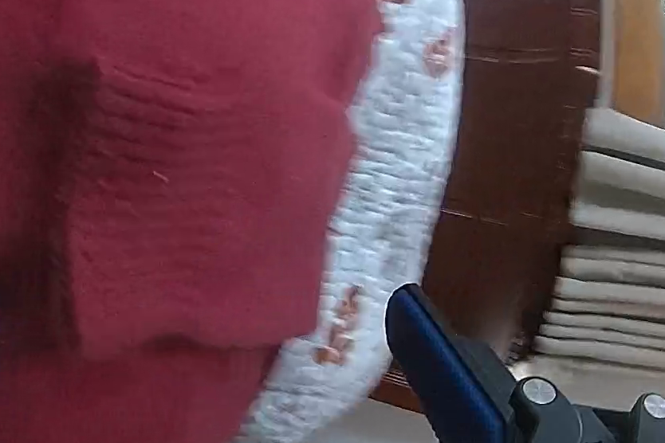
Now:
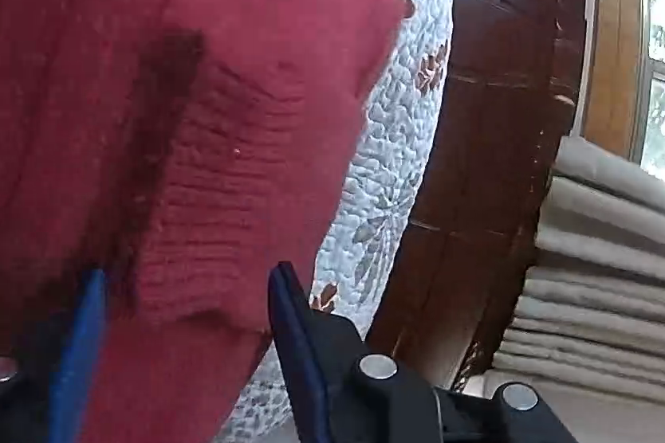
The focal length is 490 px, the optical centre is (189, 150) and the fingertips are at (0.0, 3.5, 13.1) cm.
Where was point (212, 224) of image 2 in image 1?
[151, 248]
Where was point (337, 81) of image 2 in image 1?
[302, 82]
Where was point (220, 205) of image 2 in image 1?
[156, 229]
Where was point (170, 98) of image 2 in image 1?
[68, 130]
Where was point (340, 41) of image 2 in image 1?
[301, 39]
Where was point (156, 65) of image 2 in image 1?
[50, 96]
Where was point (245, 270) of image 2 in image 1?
[209, 288]
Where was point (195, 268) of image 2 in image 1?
[140, 292]
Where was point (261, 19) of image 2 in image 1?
[187, 29]
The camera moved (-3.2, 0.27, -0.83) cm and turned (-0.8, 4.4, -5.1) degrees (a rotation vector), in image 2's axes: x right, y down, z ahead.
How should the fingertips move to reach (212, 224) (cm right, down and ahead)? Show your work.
Match in image 1: (151, 248)
Lens distortion: small
Corrected for the turn = (151, 248) rotated by (0.8, -4.4, 5.1) degrees = (105, 236)
Shift in x = 105 - 212 = -107 px
Pixels from centre = 105 - 189 = -84 px
Depth = (focal length * move right - pixels from centre * move ahead) / shift = (490 * (-3.2) - (-84) * (-0.83)) / (-107) = (-1568 - 69.72) / (-107) = -1637.72 / (-107) = 15.3 cm
Right of the camera = (x - centre x) * depth / focal length = (212 - 189) * 15.3 / 490 = 0.7 cm
Down from the camera = (y - centre y) * depth / focal length = (224 - 150) * 15.3 / 490 = 2.3 cm
From the fingertips = (right, down, depth) - fingertips = (0.7, 2.3, 15.3) - (0.0, 3.5, 13.1) = (0.7, -1.2, 2.2) cm
Between the fingers? no
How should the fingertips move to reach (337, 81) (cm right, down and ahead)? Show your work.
Match in image 1: (302, 82)
Lens distortion: small
Corrected for the turn = (302, 82) rotated by (0.8, -4.4, 5.1) degrees = (269, 85)
Shift in x = 269 - 337 = -68 px
Pixels from centre = 269 - 189 = 80 px
Depth = (focal length * move right - pixels from centre * move ahead) / shift = (490 * (-3.2) - 80 * (-0.83)) / (-68) = (-1568 - (-66.4)) / (-68) = -1501.6 / (-68) = 22.1 cm
Right of the camera ~ 7.0 cm
Down from the camera ~ -3.2 cm
From the fingertips = (right, down, depth) - fingertips = (7.0, -3.2, 22.1) - (0.0, 3.5, 13.1) = (7.0, -6.7, 9.0) cm
Between the fingers? no
